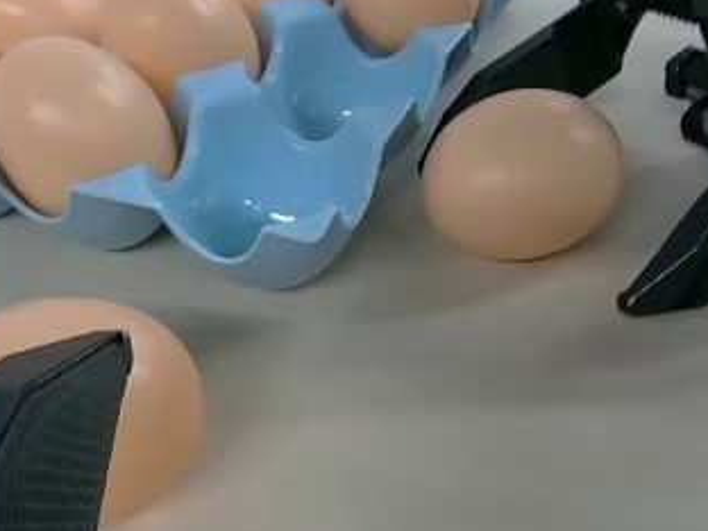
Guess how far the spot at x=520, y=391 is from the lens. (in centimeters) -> 18.5
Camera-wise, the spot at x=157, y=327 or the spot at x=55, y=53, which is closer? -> spot at x=157, y=327
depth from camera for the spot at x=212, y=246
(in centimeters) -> 20.7
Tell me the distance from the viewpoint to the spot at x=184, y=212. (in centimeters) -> 20.6
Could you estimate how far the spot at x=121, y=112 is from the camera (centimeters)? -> 21.1
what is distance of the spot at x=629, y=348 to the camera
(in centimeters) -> 19.4
